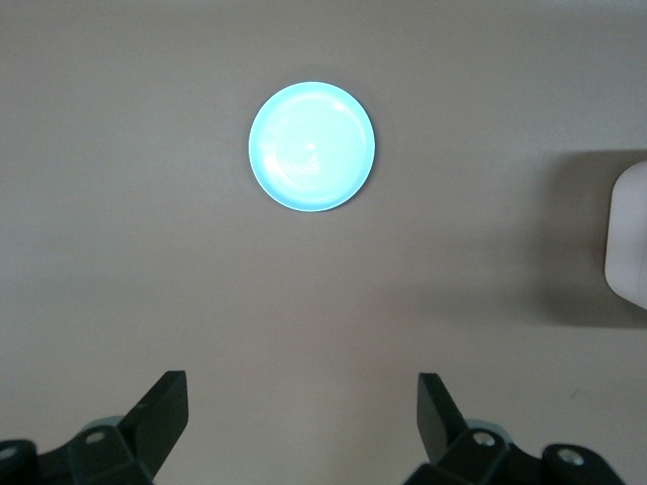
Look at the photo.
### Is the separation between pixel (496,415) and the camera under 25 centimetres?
nope

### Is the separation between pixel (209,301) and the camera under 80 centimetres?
yep

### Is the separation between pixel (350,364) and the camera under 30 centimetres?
nope

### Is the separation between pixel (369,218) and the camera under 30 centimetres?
nope

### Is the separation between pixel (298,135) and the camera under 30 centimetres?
nope

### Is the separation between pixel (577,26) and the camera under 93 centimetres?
yep

